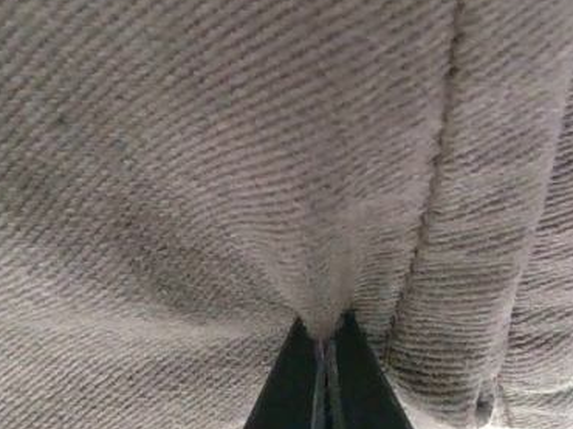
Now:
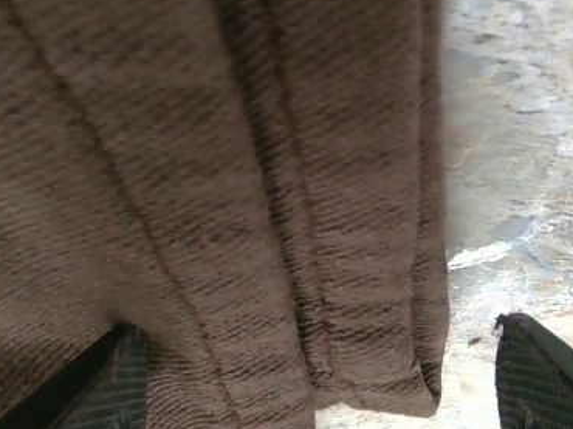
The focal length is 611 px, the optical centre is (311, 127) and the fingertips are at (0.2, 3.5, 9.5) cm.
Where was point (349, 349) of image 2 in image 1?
[525, 356]
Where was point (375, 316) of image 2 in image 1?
[556, 321]
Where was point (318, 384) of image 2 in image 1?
[479, 402]
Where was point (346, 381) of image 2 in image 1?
[503, 396]
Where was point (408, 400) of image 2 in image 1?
[561, 414]
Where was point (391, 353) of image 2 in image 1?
[566, 359]
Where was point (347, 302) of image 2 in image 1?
[533, 307]
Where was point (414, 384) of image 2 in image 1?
[571, 397]
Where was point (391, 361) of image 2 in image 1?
[564, 368]
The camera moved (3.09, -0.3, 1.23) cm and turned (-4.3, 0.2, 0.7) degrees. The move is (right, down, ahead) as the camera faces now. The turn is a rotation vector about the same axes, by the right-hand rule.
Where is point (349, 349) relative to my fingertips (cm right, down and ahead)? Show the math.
Same point in image 1: (525, 356)
Lens distortion: small
Corrected for the turn = (525, 356) rotated by (4.3, -0.2, -0.7) degrees = (520, 302)
Parallax in x = 520 - 349 = 171 px
Pixels from centre = 520 - 311 = 209 px
Depth = (focal length * move right - pixels from centre * move ahead) / parallax = (611 * 3.09 - 209 * 1.23) / 171 = (1887.99 - 257.07) / 171 = 1630.92 / 171 = 9.5 cm
Right of the camera = (x - centre x) * depth / focal length = (349 - 311) * 9.5 / 611 = 0.6 cm
Down from the camera = (y - centre y) * depth / focal length = (349 - 127) * 9.5 / 611 = 3.5 cm
Offset = (right, down, depth) - fingertips = (0.6, 3.5, 9.5) - (0.2, 3.5, 9.5) = (0.4, 0.0, 0.0) cm
Between the fingers? yes
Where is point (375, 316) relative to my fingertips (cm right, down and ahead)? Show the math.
Same point in image 1: (556, 321)
Lens distortion: small
Corrected for the turn = (556, 321) rotated by (4.3, -0.2, -0.7) degrees = (551, 268)
Parallax in x = 551 - 375 = 176 px
Pixels from centre = 551 - 311 = 240 px
Depth = (focal length * move right - pixels from centre * move ahead) / parallax = (611 * 3.09 - 240 * 1.23) / 176 = (1887.99 - 295.2) / 176 = 1592.79 / 176 = 9.0 cm
Right of the camera = (x - centre x) * depth / focal length = (375 - 311) * 9.0 / 611 = 0.9 cm
Down from the camera = (y - centre y) * depth / focal length = (316 - 127) * 9.0 / 611 = 2.8 cm
Offset = (right, down, depth) - fingertips = (0.9, 2.8, 9.0) - (0.2, 3.5, 9.5) = (0.7, -0.7, -0.5) cm
Between the fingers? yes
